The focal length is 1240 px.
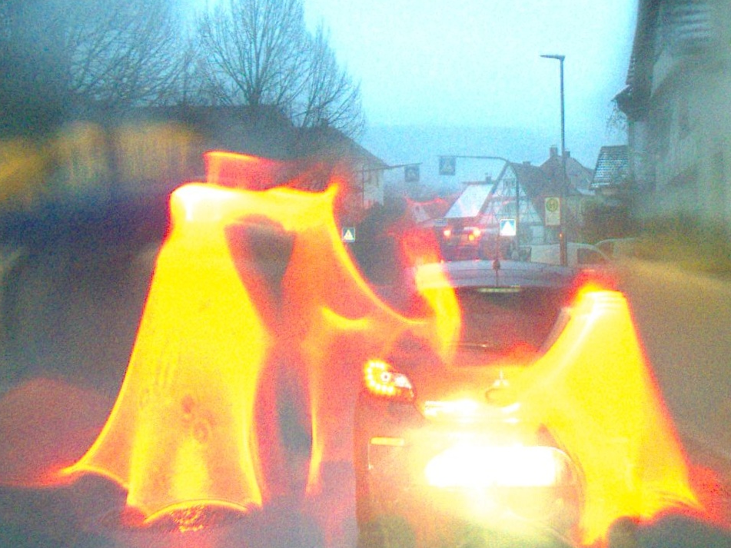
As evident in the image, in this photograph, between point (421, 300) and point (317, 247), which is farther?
point (317, 247)

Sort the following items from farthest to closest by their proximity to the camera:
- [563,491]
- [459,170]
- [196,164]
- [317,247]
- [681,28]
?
[317,247], [459,170], [196,164], [681,28], [563,491]

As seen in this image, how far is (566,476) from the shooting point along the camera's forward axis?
6258mm

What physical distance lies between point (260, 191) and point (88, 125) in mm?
19119

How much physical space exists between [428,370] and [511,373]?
0.43m

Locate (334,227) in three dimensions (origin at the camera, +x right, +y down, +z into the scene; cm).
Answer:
(-171, -246, 7045)

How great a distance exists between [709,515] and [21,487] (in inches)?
177

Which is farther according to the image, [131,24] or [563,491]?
[131,24]

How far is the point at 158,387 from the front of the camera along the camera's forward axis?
1414 centimetres

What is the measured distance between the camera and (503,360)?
634 centimetres

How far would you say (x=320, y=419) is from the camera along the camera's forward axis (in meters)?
6.31

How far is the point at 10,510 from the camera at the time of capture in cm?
772

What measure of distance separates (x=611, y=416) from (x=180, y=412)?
8398 millimetres

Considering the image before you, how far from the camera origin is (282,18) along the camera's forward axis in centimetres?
4540

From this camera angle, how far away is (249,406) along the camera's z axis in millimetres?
14096

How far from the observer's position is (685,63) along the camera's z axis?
80.1ft

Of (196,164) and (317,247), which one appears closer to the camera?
(196,164)

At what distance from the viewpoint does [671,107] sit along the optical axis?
27.2 meters

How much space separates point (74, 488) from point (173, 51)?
19.3 metres

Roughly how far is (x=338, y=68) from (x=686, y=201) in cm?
2286

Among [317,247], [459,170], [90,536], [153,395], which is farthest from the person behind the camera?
[317,247]

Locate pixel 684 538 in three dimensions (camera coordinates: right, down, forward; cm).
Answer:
(168, 133, 644)

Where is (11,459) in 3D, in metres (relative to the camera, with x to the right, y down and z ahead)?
(-2.68, 1.35, 9.72)
